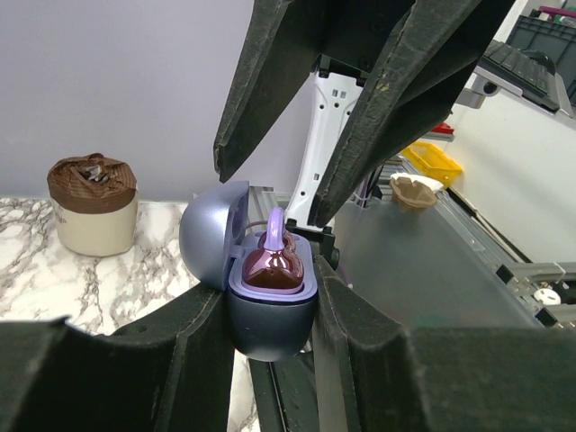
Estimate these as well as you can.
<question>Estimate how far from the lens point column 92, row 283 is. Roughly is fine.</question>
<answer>494 mm.</answer>
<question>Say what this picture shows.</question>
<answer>A gripper holds a small open lavender case with a shiny dark red interior near a marble-patterned surface with a brown-topped cream container, while robotic equipment and a yellow basket are visible in the background.</answer>
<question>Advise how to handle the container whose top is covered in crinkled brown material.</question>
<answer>Hold its sides and keep it upright.</answer>
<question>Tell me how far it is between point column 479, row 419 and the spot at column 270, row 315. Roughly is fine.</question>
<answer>73 mm.</answer>
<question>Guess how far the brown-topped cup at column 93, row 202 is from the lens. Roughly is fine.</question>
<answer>469 mm.</answer>
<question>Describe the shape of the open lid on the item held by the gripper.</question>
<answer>It is a rounded, dome-like shell.</answer>
